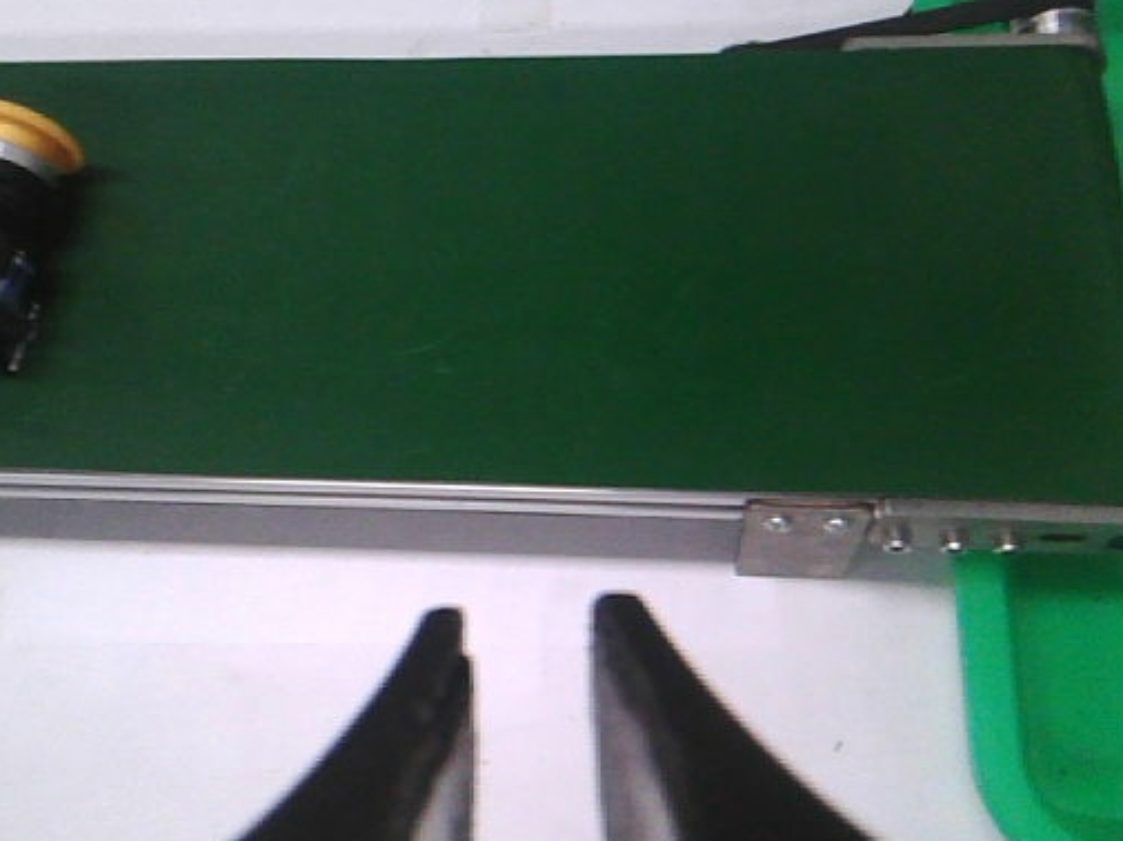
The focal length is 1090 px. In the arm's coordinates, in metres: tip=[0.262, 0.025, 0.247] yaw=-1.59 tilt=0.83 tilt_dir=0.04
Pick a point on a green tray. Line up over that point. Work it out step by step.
Green tray: at (1099, 661)
Where the gripper would land: (597, 828)
Error right in the image ≈ 0.151 m
Error up in the image ≈ 0.050 m
Image right, in the arm's axes = (cos(yaw), sin(yaw)) = (cos(-1.59), sin(-1.59)) = (-0.019, -1.000)
Image up, in the arm's axes = (-sin(yaw), cos(yaw)) = (1.000, -0.019)
Move = error right × image right + error up × image up = 0.151 × (-0.019, -1.000) + 0.050 × (1.000, -0.019) = (0.047, -0.152) m
Target = tip + move = (0.262, 0.025) + (0.047, -0.152) = (0.309, -0.127) m
Length of the move = √(0.047² + (-0.152)²) = 0.159 m
Lined up to begin with (within 0.02 m)? 0.159 ≥ 0.02, so no
